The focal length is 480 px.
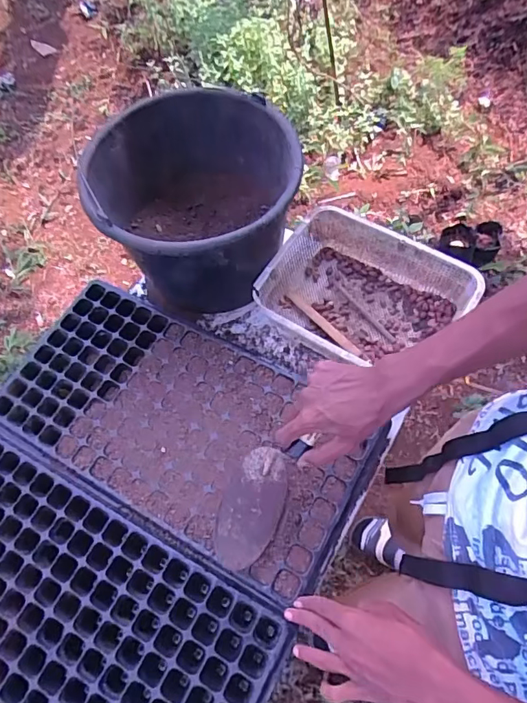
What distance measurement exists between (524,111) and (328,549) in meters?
2.12

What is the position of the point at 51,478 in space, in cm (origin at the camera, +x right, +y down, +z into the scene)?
(-28.8, 17.3, 65.6)

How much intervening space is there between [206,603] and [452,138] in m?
1.89

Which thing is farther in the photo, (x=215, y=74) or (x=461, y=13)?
(x=461, y=13)

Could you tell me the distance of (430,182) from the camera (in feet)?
5.63

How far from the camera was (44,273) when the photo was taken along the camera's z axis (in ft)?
5.96

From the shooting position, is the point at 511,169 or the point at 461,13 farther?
the point at 461,13

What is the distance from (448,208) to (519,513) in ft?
4.95

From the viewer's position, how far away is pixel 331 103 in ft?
5.85

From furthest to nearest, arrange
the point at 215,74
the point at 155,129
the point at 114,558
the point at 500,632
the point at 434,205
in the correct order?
1. the point at 215,74
2. the point at 434,205
3. the point at 155,129
4. the point at 114,558
5. the point at 500,632

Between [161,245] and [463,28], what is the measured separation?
7.682 feet

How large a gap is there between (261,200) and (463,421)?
0.88 meters

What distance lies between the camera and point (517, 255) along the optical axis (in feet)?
5.31

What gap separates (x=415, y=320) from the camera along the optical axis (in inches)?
29.67

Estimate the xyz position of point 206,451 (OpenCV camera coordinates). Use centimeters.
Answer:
(-7.7, 13.6, 65.4)

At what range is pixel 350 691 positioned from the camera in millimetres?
468

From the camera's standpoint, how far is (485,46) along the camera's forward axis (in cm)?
211.6

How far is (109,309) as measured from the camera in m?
0.78

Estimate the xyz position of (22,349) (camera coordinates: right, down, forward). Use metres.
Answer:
(-0.780, -0.007, 1.564)

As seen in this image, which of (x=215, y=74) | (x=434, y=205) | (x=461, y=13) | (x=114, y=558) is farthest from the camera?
(x=461, y=13)

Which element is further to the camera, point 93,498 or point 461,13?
point 461,13

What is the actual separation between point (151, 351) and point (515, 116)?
78.84 inches

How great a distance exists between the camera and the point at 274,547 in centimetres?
58.7
